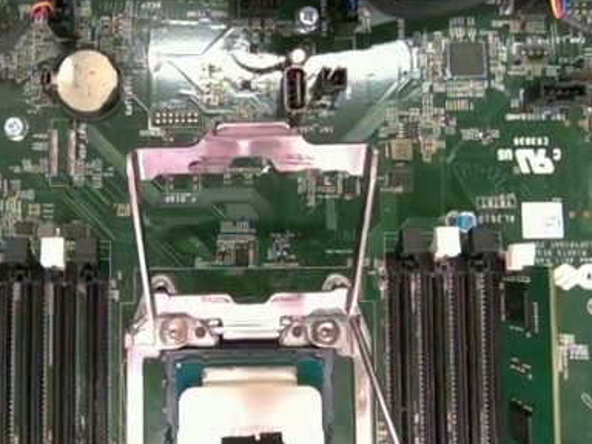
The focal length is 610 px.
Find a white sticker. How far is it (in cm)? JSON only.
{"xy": [540, 215], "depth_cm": 19.4}
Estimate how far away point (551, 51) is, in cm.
19.8
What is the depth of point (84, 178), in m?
0.196
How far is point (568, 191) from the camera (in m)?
0.195
